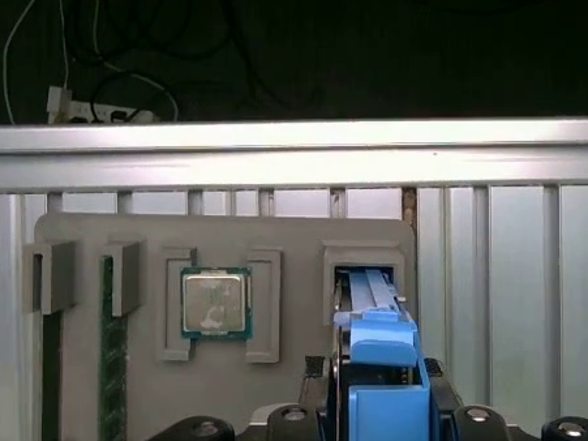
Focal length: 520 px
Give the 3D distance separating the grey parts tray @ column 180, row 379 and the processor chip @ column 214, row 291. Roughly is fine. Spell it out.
Six centimetres.

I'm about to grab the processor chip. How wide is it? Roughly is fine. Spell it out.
Four centimetres.

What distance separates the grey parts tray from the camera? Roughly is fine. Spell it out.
Twenty-eight centimetres.

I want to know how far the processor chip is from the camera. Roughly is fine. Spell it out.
Twenty-seven centimetres.

